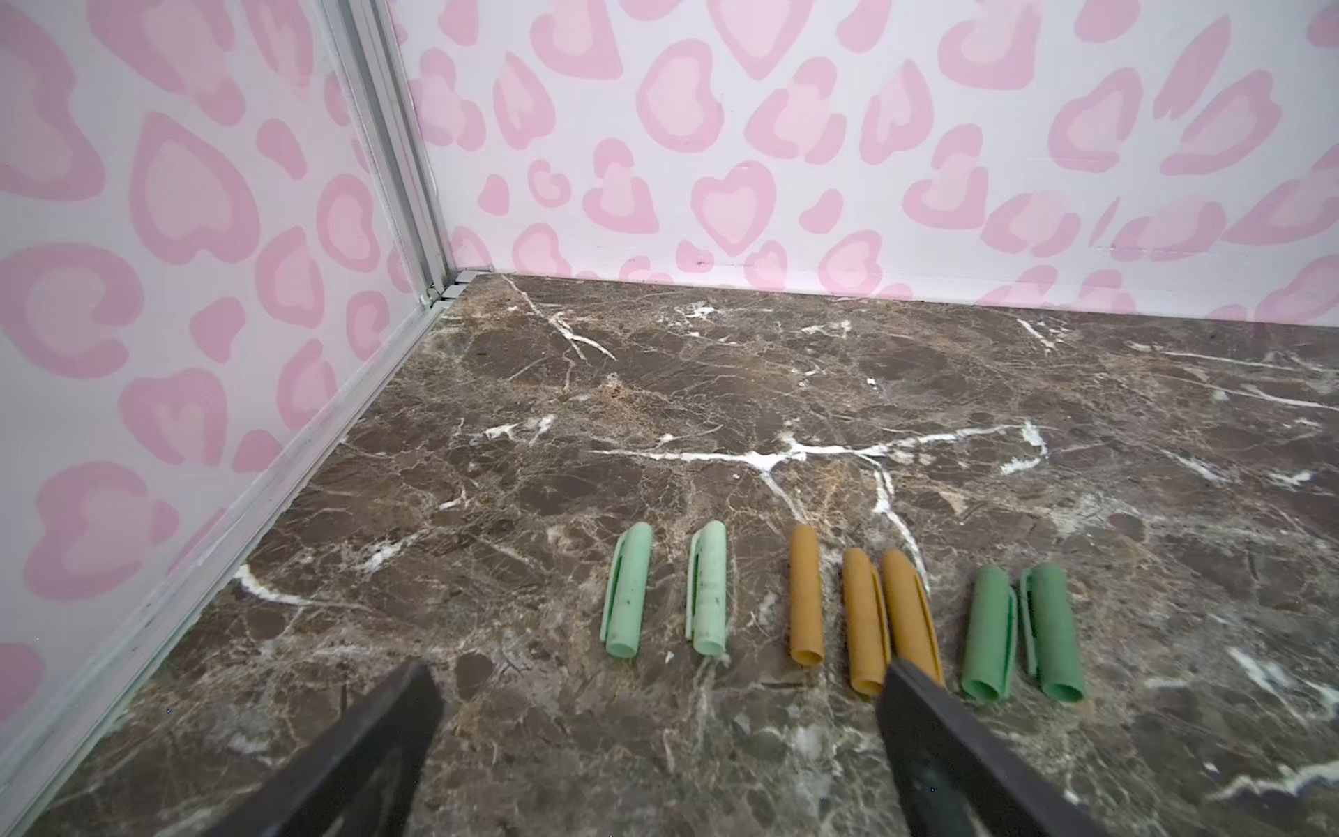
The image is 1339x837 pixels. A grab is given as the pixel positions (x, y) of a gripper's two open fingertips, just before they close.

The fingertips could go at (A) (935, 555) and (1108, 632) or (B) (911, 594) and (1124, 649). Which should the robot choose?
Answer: A

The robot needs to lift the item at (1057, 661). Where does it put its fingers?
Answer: [[934, 601], [1098, 651]]

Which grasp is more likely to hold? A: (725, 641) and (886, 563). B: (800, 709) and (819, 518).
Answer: B

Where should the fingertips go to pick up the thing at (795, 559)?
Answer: [[763, 588], [841, 603]]

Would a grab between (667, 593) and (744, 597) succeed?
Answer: Yes

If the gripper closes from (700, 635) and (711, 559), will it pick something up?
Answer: No

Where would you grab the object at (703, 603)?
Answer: [[664, 583], [748, 592]]

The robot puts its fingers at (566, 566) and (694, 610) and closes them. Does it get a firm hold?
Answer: No

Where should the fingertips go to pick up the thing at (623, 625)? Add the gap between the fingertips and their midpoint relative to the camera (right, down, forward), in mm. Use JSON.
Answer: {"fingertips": [[585, 583], [670, 594]], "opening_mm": 40, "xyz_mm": [-12, 74, 215]}

